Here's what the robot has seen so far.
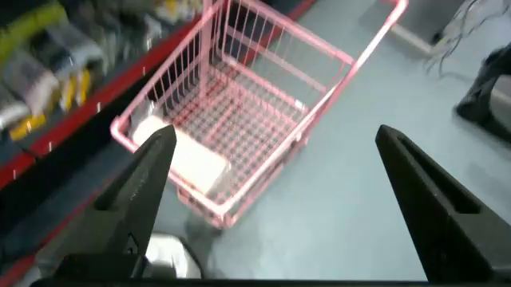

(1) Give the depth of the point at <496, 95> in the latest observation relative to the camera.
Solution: ~115.9 centimeters.
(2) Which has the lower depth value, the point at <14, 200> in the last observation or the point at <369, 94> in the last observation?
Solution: The point at <14, 200> in the last observation.
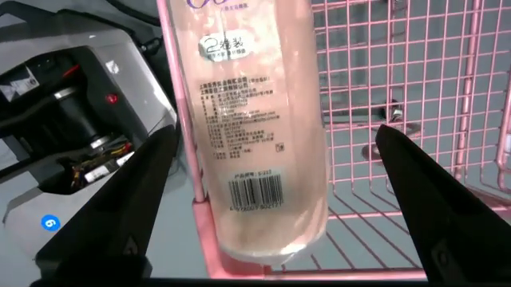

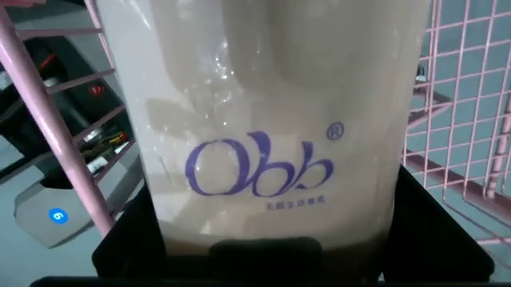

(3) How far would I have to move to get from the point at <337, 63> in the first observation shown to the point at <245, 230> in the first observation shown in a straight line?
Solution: ~105.3 centimeters.
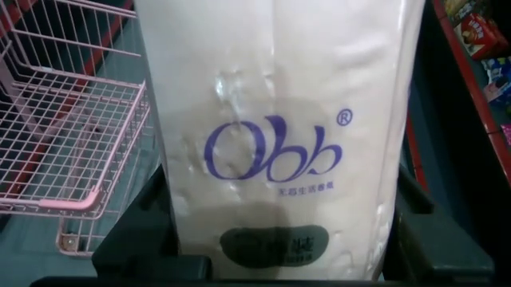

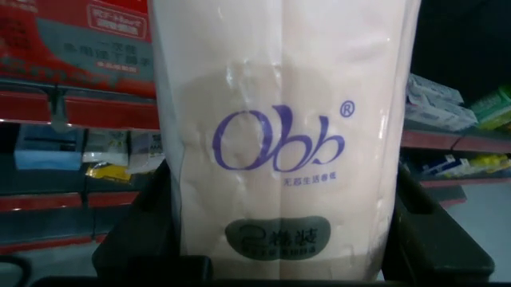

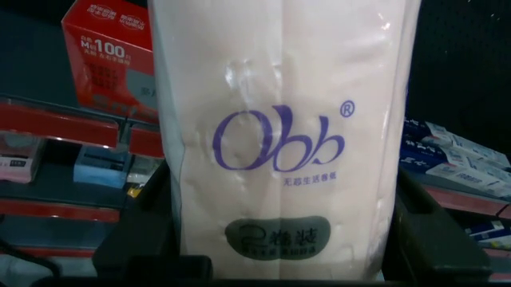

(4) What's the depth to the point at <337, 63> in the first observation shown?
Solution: ~149.2 centimeters.
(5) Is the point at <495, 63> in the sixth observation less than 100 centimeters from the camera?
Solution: Yes.
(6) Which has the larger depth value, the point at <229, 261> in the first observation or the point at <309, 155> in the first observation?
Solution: The point at <309, 155> in the first observation.
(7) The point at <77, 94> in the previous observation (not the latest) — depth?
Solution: ~28.5 centimeters.
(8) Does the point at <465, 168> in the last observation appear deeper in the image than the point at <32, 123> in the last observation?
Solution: Yes.
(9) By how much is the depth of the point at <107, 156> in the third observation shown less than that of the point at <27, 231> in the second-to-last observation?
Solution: 10.8 centimeters.
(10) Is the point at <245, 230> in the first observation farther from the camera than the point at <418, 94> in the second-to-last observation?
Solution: Yes.
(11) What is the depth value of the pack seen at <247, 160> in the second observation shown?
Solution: ~14.5 centimeters.
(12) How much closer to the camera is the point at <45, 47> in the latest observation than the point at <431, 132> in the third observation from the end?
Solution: 94.1 centimeters.
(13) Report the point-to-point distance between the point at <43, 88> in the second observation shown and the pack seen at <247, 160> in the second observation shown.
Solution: ~72.1 centimeters.
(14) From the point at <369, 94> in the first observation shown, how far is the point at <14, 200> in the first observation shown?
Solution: ~168.6 centimeters.
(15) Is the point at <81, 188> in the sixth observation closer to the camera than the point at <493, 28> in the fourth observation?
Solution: Yes.
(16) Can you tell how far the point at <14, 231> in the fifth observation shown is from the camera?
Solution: ~81.4 centimeters.
